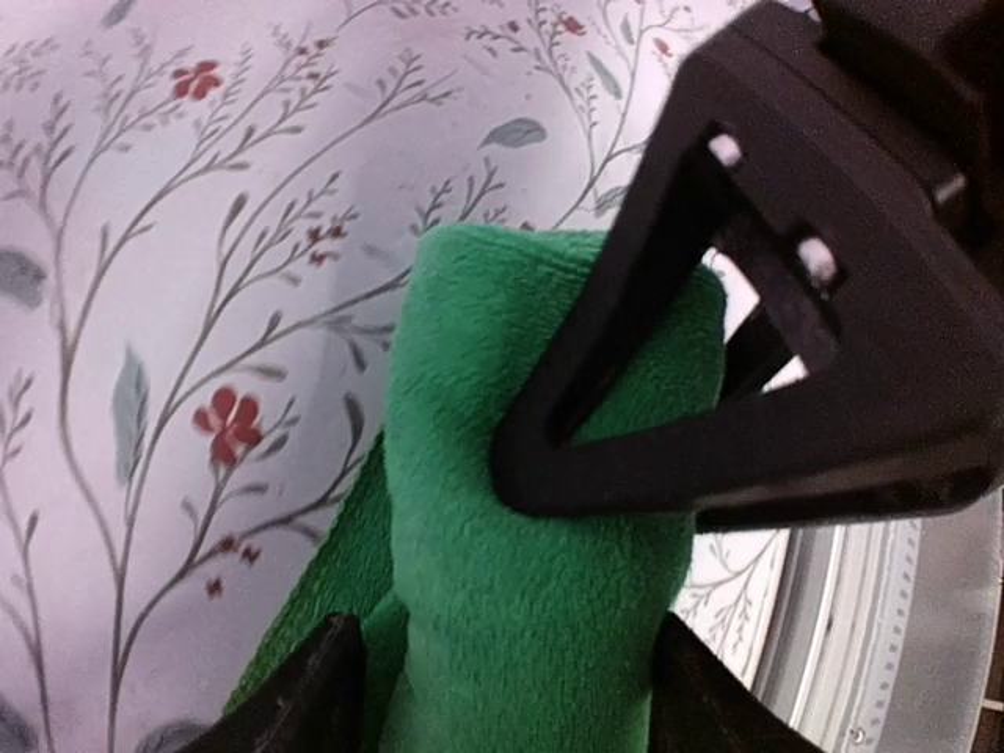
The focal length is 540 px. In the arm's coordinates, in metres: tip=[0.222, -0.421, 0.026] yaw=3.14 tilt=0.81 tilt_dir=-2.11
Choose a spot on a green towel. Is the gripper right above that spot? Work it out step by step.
Green towel: pixel (531, 618)
Where the gripper would land: (499, 639)
Gap right in the picture ≈ -0.003 m
Gap up in the picture ≈ 0.008 m
Picture right, in the arm's axes = (cos(yaw), sin(yaw)) = (cos(3.14), sin(3.14)) = (-1.000, 0.002)
Picture up, in the arm's axes = (-sin(yaw), cos(yaw)) = (-0.002, -1.000)
Move = gap right × picture right + gap up × picture up = -0.003 × (-1.000, 0.002) + 0.008 × (-0.002, -1.000) = (0.003, -0.008) m
Goal = tip + move = (0.222, -0.421) + (0.003, -0.008) = (0.225, -0.429) m
Length of the move = √(0.003² + (-0.008)²) = 0.009 m
Lined up (within 0.02 m)? 0.009 < 0.02, so yes
